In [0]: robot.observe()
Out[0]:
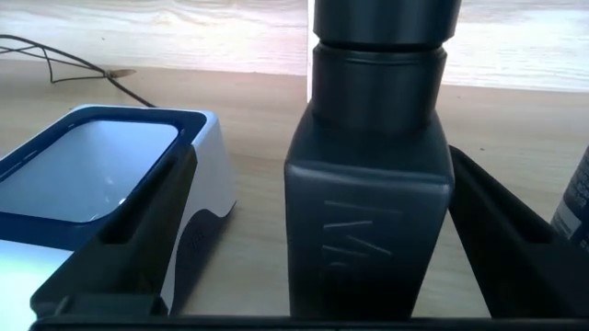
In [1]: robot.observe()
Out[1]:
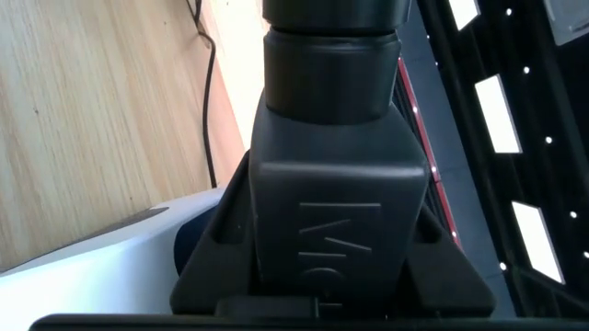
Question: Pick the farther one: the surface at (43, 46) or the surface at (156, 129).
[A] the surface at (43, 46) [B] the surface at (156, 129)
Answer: [B]

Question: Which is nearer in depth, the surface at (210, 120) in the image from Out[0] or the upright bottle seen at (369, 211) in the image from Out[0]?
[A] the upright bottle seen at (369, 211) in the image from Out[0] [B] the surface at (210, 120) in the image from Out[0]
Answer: [A]

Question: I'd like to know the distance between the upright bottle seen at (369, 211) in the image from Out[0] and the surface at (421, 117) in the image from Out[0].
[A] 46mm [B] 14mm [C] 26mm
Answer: [C]

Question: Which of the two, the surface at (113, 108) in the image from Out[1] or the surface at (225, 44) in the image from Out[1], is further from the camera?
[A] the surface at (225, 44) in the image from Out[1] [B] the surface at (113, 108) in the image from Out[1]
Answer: [A]

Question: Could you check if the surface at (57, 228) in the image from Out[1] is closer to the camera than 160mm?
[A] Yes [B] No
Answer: [A]

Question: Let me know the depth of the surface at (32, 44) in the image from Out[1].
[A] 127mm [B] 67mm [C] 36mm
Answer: [A]

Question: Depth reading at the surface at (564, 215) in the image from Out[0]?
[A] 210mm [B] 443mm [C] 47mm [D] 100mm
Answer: [D]

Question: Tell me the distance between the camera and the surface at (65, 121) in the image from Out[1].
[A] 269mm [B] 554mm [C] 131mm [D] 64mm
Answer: [C]

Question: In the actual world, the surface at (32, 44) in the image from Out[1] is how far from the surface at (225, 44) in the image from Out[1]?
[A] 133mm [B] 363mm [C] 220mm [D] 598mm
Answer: [B]

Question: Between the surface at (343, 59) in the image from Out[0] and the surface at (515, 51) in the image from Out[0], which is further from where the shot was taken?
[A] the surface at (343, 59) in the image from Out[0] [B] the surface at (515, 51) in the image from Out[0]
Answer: [B]

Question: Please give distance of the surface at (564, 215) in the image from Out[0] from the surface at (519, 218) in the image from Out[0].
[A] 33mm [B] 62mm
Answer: [A]

